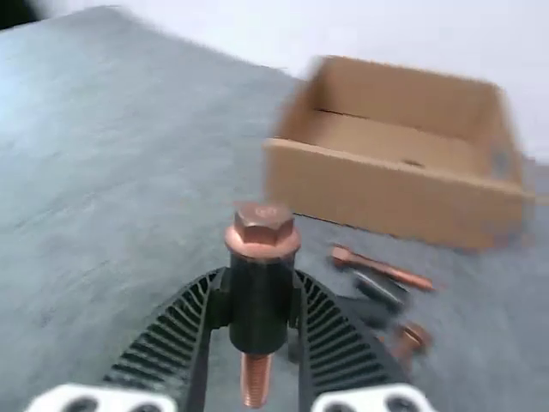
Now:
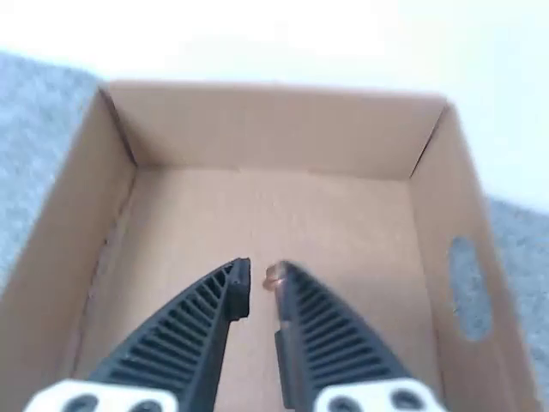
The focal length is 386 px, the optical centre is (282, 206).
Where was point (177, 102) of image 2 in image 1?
[355, 70]
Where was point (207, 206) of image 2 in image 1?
[355, 130]
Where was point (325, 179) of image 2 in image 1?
[423, 131]
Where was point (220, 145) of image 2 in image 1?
[368, 100]
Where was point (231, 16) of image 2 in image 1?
[384, 40]
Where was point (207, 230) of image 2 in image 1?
[355, 138]
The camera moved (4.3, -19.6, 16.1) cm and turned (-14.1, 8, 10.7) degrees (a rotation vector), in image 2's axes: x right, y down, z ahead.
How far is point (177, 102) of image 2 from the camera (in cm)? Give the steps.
In image 1: (355, 70)
Lens distortion: small
Corrected for the turn = (355, 70) rotated by (14.1, -8, -10.7) degrees = (267, -54)
Parallax in y = -54 - 102 = -156 px
Pixels from centre = -54 - 206 = -260 px
Depth = (focal length * move down - pixels from centre * move ahead) / parallax = (386 * (-19.6) - (-260) * 16.1) / (-156) = (-7565.6 - (-4186)) / (-156) = -3379.6 / (-156) = 21.7 cm
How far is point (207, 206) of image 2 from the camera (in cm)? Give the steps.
In image 1: (355, 130)
Lens distortion: small
Corrected for the turn = (355, 130) rotated by (14.1, -8, -10.7) degrees = (279, 18)
Parallax in y = 18 - 206 = -188 px
Pixels from centre = 18 - 206 = -188 px
Depth = (focal length * move down - pixels from centre * move ahead) / parallax = (386 * (-19.6) - (-188) * 16.1) / (-188) = (-7565.6 - (-3026.8)) / (-188) = -4538.8 / (-188) = 24.1 cm
